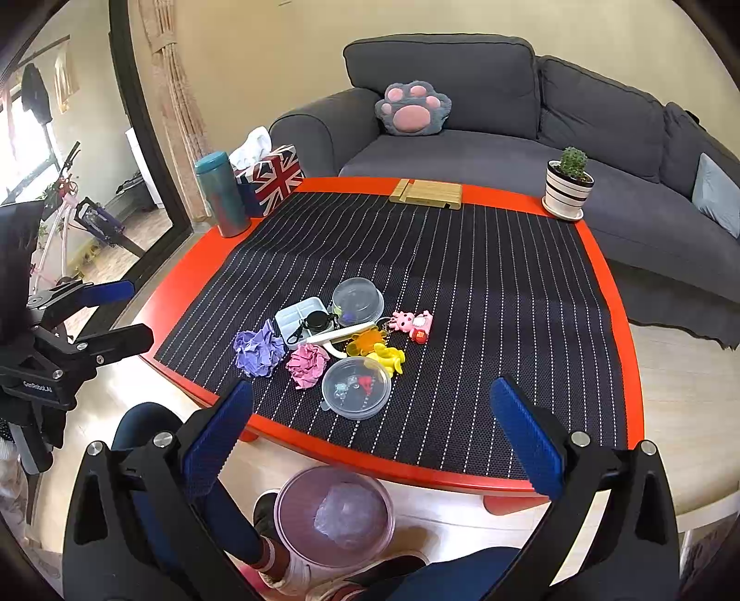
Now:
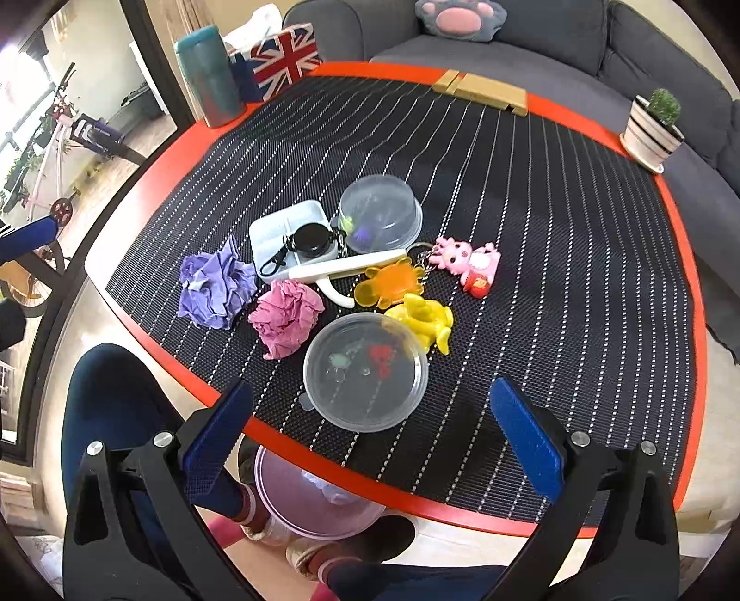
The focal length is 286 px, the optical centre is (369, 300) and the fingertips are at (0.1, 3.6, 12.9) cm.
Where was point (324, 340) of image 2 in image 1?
[332, 373]
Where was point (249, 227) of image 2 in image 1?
[274, 315]
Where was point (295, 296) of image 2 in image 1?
[313, 351]
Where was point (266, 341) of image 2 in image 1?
[296, 379]
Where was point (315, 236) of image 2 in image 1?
[319, 319]
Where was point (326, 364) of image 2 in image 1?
[334, 386]
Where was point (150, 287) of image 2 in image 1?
[199, 357]
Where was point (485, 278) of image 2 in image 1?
[423, 331]
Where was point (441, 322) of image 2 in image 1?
[396, 357]
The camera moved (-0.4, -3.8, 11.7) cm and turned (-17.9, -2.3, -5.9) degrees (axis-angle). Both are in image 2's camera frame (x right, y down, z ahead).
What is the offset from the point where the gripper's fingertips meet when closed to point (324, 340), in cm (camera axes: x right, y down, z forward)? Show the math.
Same point in image 1: (332, 373)
Lens distortion: small
Corrected for the turn = (332, 373) rotated by (17.9, 2.3, 5.9) degrees = (342, 279)
Shift in y = 279 - 340 = -61 px
Pixels from centre = 279 - 300 = -21 px
Depth = (focal length * move down - pixels from centre * move ahead) / shift = (286 * (-3.8) - (-21) * 11.7) / (-61) = (-1086.8 - (-245.7)) / (-61) = -841.1 / (-61) = 13.8 cm
Right of the camera = (x - centre x) * depth / focal length = (324 - 369) * 13.8 / 286 = -2.2 cm
Down from the camera = (y - centre y) * depth / focal length = (340 - 300) * 13.8 / 286 = 1.9 cm
From the fingertips = (right, down, depth) - fingertips = (-2.2, 1.9, 13.8) - (0.1, 3.6, 12.9) = (-2.3, -1.7, 0.9) cm
Between the fingers? maybe
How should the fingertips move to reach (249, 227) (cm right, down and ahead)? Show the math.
Same point in image 1: (274, 315)
Lens distortion: too large to triangulate
Depth: about 21.4 cm
Right of the camera: about -9.9 cm
Down from the camera: about -5.9 cm
From the fingertips = (right, down, depth) - fingertips = (-9.9, -5.9, 21.4) - (0.1, 3.6, 12.9) = (-10.0, -9.5, 8.5) cm
Between the fingers? no
